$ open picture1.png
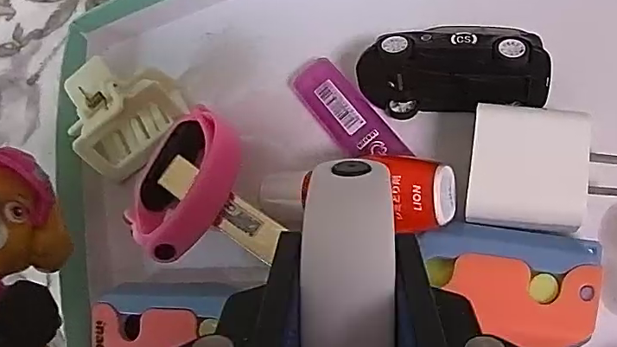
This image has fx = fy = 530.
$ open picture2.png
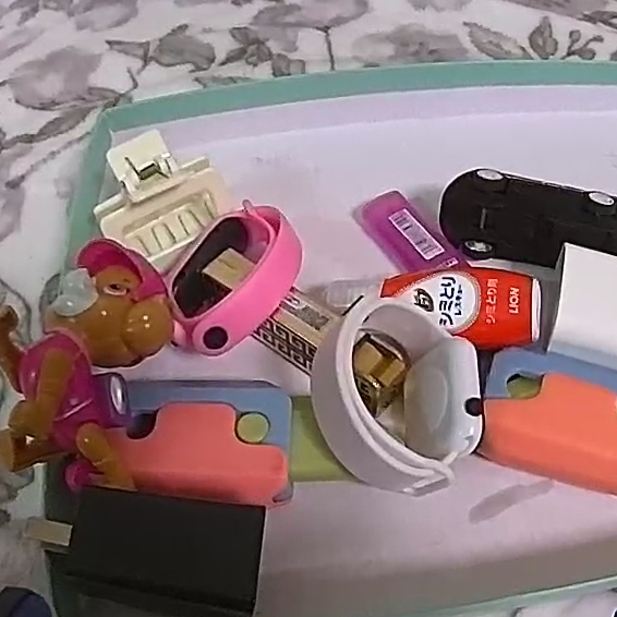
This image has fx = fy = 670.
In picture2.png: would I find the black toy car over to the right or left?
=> right
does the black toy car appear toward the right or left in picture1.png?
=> right
